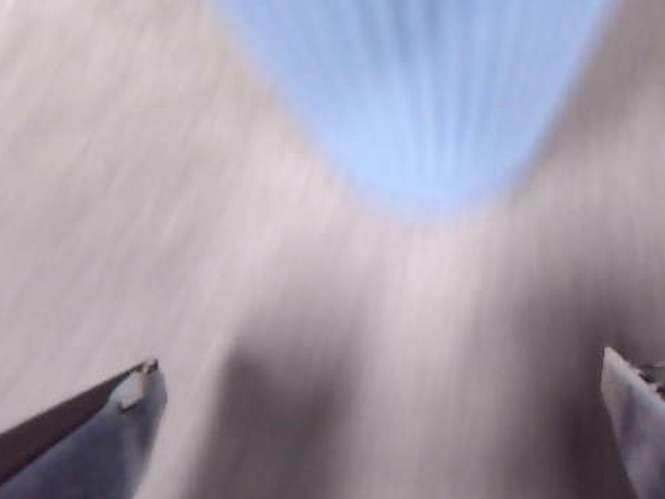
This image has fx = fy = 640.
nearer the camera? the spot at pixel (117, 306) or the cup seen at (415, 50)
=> the cup seen at (415, 50)
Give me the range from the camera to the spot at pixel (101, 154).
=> 182 mm
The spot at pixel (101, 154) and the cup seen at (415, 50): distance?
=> 121 mm
